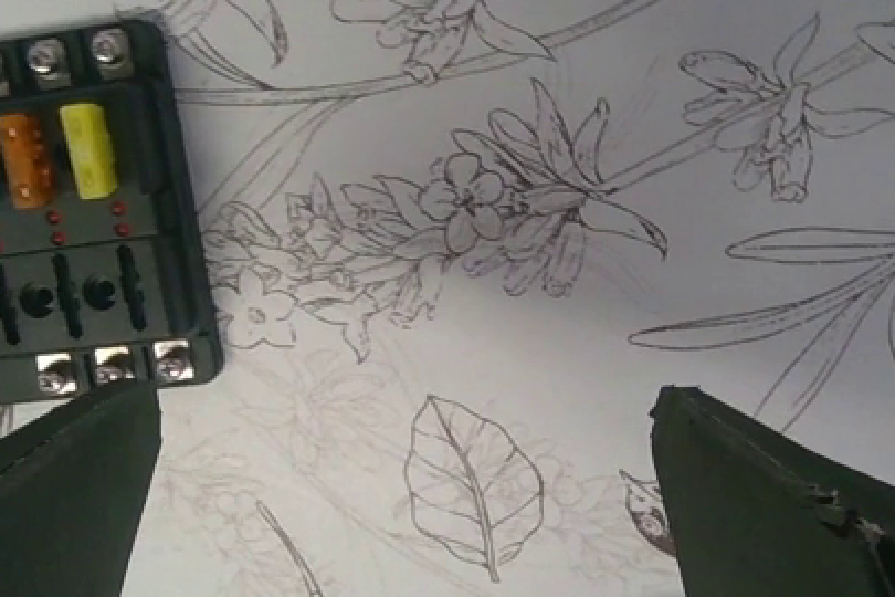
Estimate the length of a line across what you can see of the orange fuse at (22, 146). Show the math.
Real span ≈ 1.9 cm
Endpoints: (15, 113), (36, 206)
Apparent span = sqrt((36 - 15)^2 + (206 - 113)^2) = 95 px
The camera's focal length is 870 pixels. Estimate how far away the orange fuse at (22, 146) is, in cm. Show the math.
Depth = focal length * real span / apparent span = 870 * 1.9 / 95 = 17.4 cm
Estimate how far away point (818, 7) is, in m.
0.184
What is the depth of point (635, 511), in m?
0.211
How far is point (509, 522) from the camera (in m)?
0.215
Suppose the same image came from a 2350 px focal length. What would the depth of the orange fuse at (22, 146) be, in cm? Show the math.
Depth = focal length * real span / apparent span = 2350 * 1.9 / 95 = 47.0 cm
